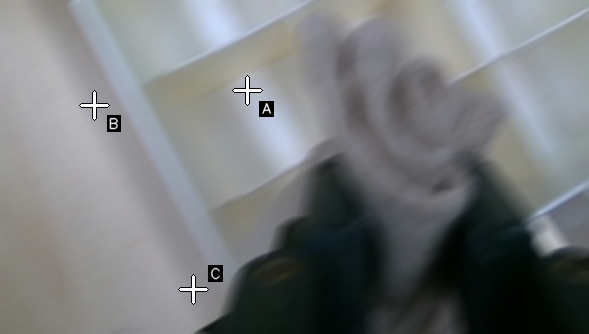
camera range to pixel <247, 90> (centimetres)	24.1
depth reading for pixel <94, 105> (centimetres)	24.6
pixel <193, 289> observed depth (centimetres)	23.9
